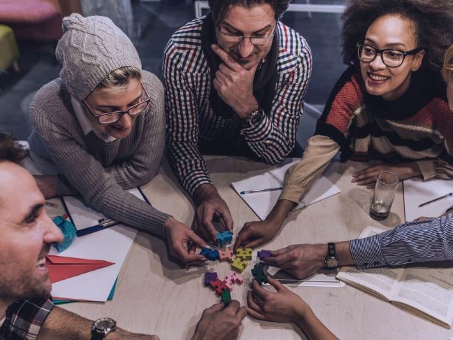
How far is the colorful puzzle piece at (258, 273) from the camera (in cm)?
144.1
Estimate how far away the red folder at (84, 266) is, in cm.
147.5
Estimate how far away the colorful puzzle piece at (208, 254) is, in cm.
151.6
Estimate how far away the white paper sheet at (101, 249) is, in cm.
151.5
